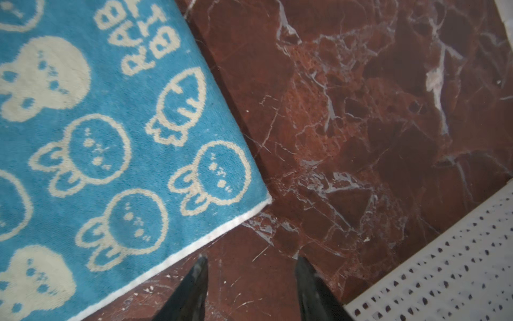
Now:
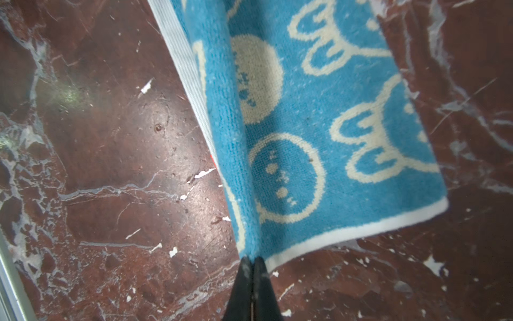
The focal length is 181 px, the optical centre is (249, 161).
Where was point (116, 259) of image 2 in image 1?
out of view
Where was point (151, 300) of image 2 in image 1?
out of view
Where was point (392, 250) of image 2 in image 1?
[168, 276]
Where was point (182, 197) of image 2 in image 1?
out of view
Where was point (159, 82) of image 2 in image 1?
out of view
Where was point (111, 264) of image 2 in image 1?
out of view
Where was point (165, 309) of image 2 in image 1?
out of view
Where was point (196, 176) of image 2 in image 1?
out of view
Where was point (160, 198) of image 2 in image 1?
out of view
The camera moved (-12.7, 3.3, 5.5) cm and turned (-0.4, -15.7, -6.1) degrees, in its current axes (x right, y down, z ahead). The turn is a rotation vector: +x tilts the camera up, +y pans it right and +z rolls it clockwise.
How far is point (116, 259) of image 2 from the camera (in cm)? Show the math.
Match in image 1: out of view, so can't triangulate
Depth ~ 14.6 cm
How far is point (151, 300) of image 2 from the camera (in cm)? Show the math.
Match in image 1: out of view, so can't triangulate
Depth ~ 14.3 cm
